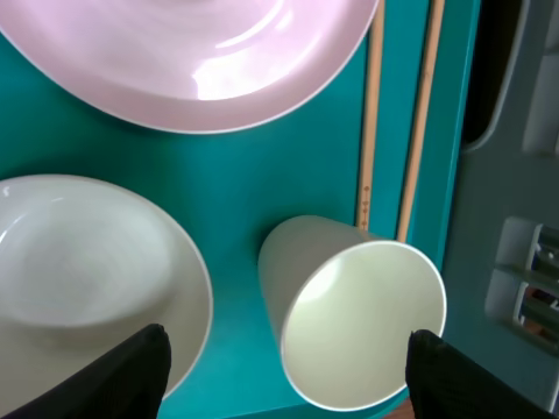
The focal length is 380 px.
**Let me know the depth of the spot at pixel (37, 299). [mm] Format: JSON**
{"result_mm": 197}

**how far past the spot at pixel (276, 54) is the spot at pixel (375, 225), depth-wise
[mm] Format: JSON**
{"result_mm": 45}

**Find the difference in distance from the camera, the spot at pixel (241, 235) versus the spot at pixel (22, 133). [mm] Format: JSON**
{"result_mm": 40}

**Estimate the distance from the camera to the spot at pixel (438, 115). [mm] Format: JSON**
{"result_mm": 230}

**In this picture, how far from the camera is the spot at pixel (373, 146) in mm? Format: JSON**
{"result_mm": 225}

